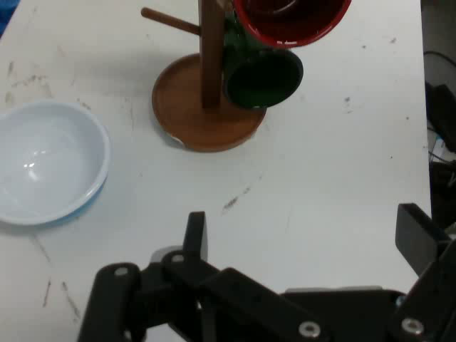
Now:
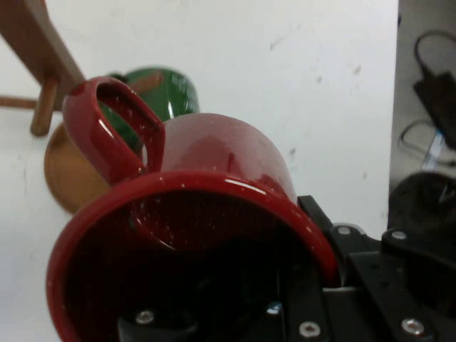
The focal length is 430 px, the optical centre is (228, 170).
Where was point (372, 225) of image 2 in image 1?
[417, 153]
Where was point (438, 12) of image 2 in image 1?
[431, 38]
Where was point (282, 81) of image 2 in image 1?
[334, 48]
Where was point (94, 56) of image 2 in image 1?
hidden
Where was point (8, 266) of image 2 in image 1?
[122, 178]
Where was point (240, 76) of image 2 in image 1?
hidden
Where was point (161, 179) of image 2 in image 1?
out of view
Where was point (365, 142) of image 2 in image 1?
[405, 93]
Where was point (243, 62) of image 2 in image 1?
hidden
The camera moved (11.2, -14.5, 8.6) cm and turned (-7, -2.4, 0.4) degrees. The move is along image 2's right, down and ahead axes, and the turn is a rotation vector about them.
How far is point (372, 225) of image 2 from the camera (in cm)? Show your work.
Match in image 1: (417, 153)
Lens distortion: small
With the camera's turn undone = (417, 153) rotated by (7, 2.4, -0.4) degrees = (441, 98)
Parallax in y = 98 − 225 = -127 px
Pixels from centre = 98 − 170 = -72 px
Depth = (focal length × move down − pixels from centre × move ahead) / parallax = (430 × (-14.5) − (-72) × 8.6) / (-127) = (-6235 − (-619.2)) / (-127) = -5615.8 / (-127) = 44.2 cm
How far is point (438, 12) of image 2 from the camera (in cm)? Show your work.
Match in image 1: (431, 38)
Lens distortion: small
With the camera's turn undone = (431, 38) rotated by (7, 2.4, -0.4) degrees = (463, -27)
Parallax in y = -27 − 12 = -39 px
Pixels from centre = -27 − 170 = -197 px
Depth = (focal length × move down − pixels from centre × move ahead) / parallax = (430 × (-14.5) − (-197) × 8.6) / (-39) = (-6235 − (-1694.2)) / (-39) = -4540.8 / (-39) = 116.4 cm
